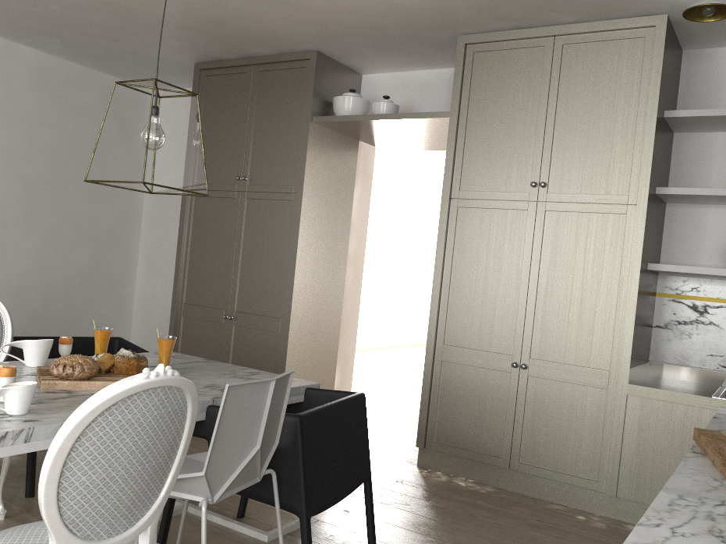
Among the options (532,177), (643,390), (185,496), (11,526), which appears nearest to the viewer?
(185,496)

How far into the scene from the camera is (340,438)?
2381 mm

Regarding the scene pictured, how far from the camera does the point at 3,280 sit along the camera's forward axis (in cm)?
482

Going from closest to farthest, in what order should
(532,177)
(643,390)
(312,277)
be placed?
(643,390), (532,177), (312,277)

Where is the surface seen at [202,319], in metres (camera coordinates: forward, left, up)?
(4.71, 1.10, -0.33)

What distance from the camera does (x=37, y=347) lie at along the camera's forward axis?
248cm

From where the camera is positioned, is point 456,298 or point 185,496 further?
point 456,298

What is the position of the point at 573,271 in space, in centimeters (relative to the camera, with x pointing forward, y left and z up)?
(343, -104, 0)

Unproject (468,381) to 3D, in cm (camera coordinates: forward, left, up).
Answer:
(368, -56, -58)

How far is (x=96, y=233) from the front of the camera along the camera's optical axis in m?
5.44

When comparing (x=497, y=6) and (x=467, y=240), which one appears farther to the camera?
(x=467, y=240)

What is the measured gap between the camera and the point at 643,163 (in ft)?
10.7

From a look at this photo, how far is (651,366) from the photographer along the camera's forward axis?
3685 mm

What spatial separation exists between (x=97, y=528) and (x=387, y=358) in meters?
7.12

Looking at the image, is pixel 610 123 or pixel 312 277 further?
pixel 312 277

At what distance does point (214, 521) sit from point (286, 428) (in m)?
0.85

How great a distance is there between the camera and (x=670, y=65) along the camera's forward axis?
3.41 metres

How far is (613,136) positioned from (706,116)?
16.8 inches

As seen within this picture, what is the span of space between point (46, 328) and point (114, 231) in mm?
946

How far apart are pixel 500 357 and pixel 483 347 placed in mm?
105

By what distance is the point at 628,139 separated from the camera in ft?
10.9

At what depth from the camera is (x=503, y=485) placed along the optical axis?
357 centimetres

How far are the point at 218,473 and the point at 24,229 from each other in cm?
383
